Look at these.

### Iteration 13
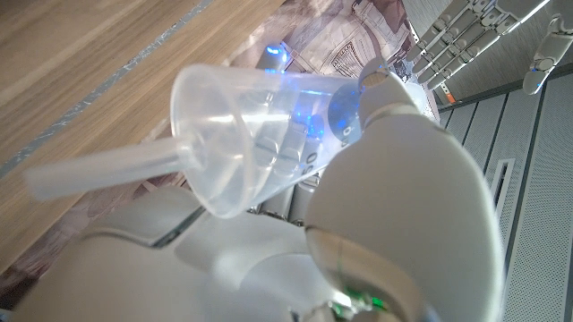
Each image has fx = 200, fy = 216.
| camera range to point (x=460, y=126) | 173cm. |
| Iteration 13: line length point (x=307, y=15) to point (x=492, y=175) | 149cm. |

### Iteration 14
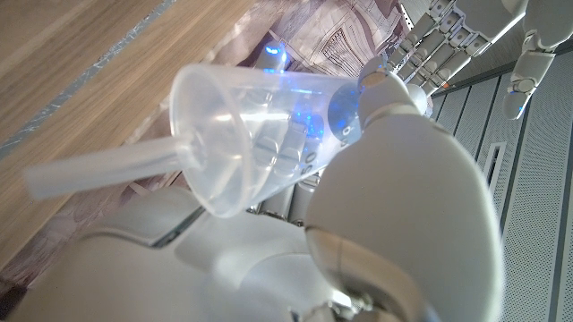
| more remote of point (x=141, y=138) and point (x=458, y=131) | Point (x=458, y=131). |

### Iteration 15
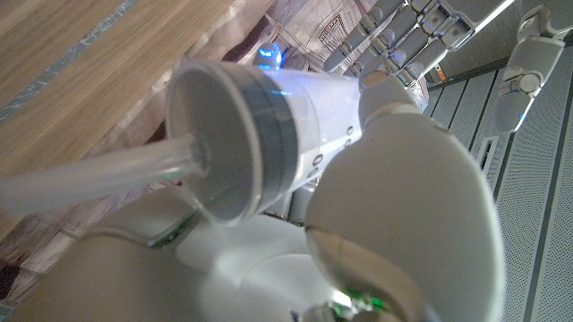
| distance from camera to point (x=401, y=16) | 19cm. |
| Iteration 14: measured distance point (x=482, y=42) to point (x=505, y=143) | 155cm. |
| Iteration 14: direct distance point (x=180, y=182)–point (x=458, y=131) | 198cm. |
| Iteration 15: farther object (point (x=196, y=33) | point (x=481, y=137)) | Point (x=481, y=137). |
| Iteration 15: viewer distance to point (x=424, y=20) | 18cm. |
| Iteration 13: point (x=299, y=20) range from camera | 72cm. |
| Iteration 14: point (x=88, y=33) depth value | 22cm. |
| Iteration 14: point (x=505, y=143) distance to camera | 128cm. |
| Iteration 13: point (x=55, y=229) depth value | 44cm. |
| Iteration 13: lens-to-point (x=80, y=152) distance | 33cm. |
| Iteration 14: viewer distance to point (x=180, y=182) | 49cm. |
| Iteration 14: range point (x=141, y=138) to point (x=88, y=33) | 31cm. |
